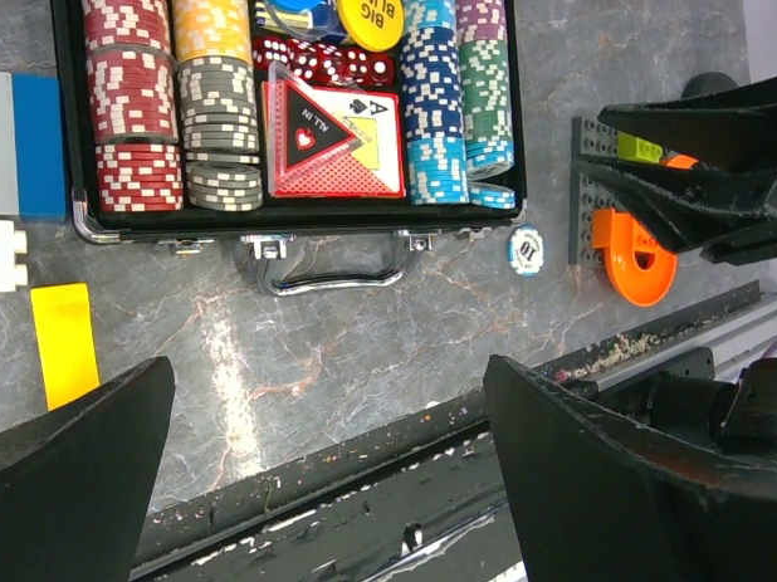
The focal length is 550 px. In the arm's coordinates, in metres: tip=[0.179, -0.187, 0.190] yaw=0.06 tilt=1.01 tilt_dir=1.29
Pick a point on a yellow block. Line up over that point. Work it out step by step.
Yellow block: at (64, 343)
Spot straight below the gripper: (179, 348)
Offset right in the picture: about -0.060 m
Offset up in the picture: about 0.004 m
Picture right, in the arm's axes = (cos(yaw), sin(yaw)) = (cos(0.06), sin(0.06)) = (0.998, 0.060)
Picture up, in the arm's axes = (-sin(yaw), cos(yaw)) = (-0.060, 0.998)
Move = offset right * picture right + offset up * picture up = -0.060 * (0.998, 0.060) + 0.004 * (-0.060, 0.998) = (-0.060, 0.000) m
New position = tip + move = (0.179, -0.187) + (-0.060, 0.000) = (0.119, -0.187) m
Distance to move = sqrt((-0.060)^2 + 0.000^2) = 0.060 m
Lined up before the move (within 0.02 m)? 0.060 >= 0.02, so no
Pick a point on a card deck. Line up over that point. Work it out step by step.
Card deck: at (385, 130)
Spot straight below the gripper: (179, 348)
Offset right in the picture: about 0.117 m
Offset up in the picture: about 0.135 m
Picture right, in the arm's axes = (cos(yaw), sin(yaw)) = (cos(0.06), sin(0.06)) = (0.998, 0.060)
Picture up, in the arm's axes = (-sin(yaw), cos(yaw)) = (-0.060, 0.998)
Move = offset right * picture right + offset up * picture up = 0.117 * (0.998, 0.060) + 0.135 * (-0.060, 0.998) = (0.109, 0.142) m
New position = tip + move = (0.179, -0.187) + (0.109, 0.142) = (0.288, -0.045) m
Distance to move = sqrt(0.109^2 + 0.142^2) = 0.179 m
Lined up before the move (within 0.02 m)? 0.179 >= 0.02, so no
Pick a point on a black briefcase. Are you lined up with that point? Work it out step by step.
Black briefcase: at (67, 113)
Spot straight below the gripper: (179, 348)
Offset right in the picture: about -0.061 m
Offset up in the picture: about 0.111 m
Picture right, in the arm's axes = (cos(yaw), sin(yaw)) = (cos(0.06), sin(0.06)) = (0.998, 0.060)
Picture up, in the arm's axes = (-sin(yaw), cos(yaw)) = (-0.060, 0.998)
Move = offset right * picture right + offset up * picture up = -0.061 * (0.998, 0.060) + 0.111 * (-0.060, 0.998) = (-0.068, 0.107) m
New position = tip + move = (0.179, -0.187) + (-0.068, 0.107) = (0.111, -0.080) m
Distance to move = sqrt((-0.068)^2 + 0.107^2) = 0.127 m
Lined up (within 0.02 m)? 0.127 >= 0.02, so no
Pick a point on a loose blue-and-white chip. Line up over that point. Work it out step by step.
Loose blue-and-white chip: at (527, 249)
Spot straight below the gripper: (179, 348)
Offset right in the picture: about 0.273 m
Offset up in the picture: about 0.074 m
Picture right, in the arm's axes = (cos(yaw), sin(yaw)) = (cos(0.06), sin(0.06)) = (0.998, 0.060)
Picture up, in the arm's axes = (-sin(yaw), cos(yaw)) = (-0.060, 0.998)
Move = offset right * picture right + offset up * picture up = 0.273 * (0.998, 0.060) + 0.074 * (-0.060, 0.998) = (0.268, 0.090) m
New position = tip + move = (0.179, -0.187) + (0.268, 0.090) = (0.447, -0.097) m
Distance to move = sqrt(0.268^2 + 0.090^2) = 0.283 m
Lined up before the move (within 0.02 m)? 0.283 >= 0.02, so no
